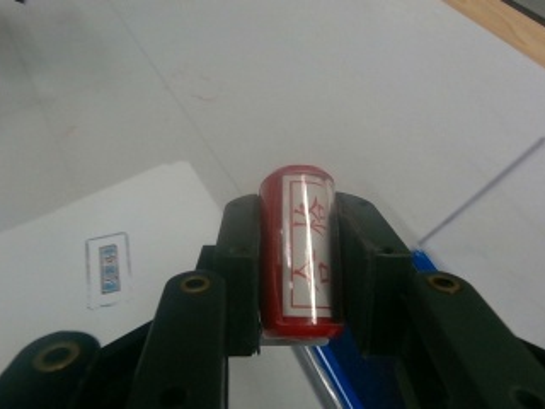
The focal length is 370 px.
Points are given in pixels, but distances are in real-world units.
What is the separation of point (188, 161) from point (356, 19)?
22.9cm

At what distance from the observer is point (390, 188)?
9.91 inches

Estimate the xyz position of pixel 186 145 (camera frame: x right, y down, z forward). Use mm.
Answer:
(-61, -42, 262)

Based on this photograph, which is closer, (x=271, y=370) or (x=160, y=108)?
(x=271, y=370)

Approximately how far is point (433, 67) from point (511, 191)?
133mm

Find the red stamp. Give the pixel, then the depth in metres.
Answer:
(297, 247), 0.089 metres

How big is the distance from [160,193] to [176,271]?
5.6cm

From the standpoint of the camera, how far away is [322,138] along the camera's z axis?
27.3 centimetres

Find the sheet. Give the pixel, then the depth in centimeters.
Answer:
(74,256), 21.1 centimeters

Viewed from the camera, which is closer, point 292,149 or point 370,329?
point 370,329

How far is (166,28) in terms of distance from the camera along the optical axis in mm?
334

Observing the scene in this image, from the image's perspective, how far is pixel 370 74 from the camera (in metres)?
0.32

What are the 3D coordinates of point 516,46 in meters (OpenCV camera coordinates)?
(0.248, -0.160, 0.379)

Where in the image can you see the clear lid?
(532,230)

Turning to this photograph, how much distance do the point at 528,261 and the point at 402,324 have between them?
0.658 feet

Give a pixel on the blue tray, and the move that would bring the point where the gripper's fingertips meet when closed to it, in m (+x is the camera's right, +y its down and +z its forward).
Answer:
(355, 365), offset (0.033, 0.070, 0.064)

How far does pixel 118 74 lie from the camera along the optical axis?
298 mm

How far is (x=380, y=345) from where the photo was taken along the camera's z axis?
0.08 meters

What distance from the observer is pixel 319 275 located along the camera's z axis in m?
0.09

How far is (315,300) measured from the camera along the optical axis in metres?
0.09

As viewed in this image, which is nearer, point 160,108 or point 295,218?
point 295,218
